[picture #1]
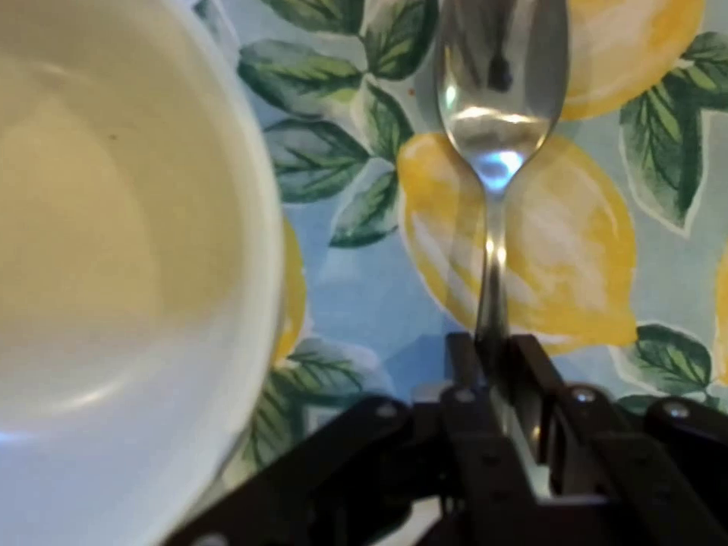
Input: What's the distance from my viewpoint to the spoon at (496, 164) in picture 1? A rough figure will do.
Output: 7 inches
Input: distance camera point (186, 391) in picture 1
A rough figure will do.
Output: 6 inches
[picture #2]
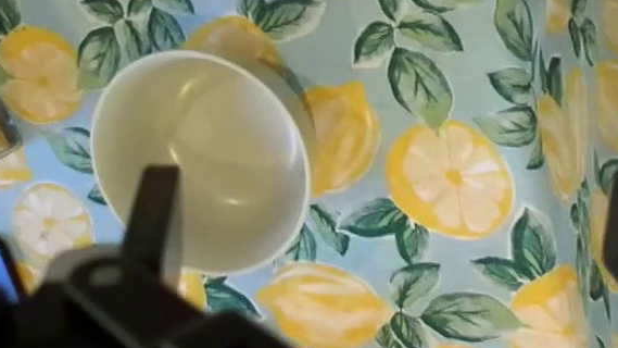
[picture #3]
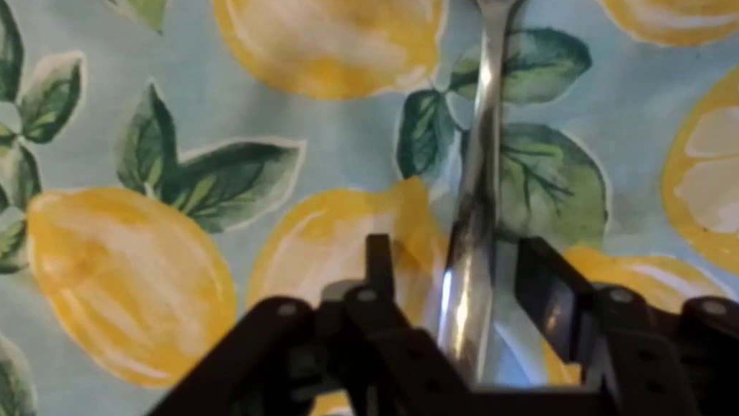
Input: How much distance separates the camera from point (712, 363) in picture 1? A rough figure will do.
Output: 7 inches
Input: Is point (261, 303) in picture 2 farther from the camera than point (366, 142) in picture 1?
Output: yes
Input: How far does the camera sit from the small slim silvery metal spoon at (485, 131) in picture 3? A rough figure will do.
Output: 6 inches
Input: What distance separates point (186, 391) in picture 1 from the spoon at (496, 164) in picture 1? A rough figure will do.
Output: 4 inches
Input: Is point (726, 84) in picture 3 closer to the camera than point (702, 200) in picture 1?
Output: yes
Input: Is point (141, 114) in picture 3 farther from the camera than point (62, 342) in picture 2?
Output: yes
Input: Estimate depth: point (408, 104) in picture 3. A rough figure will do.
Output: 6 inches
